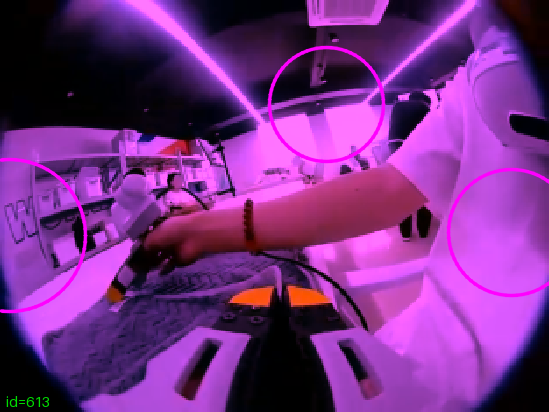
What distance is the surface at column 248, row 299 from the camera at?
0.09 metres.
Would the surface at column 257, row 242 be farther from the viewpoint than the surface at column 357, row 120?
No.
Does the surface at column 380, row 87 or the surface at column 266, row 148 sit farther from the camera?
The surface at column 266, row 148.
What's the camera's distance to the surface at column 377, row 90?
3.73 metres.
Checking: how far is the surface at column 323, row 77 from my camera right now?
3.41 metres.
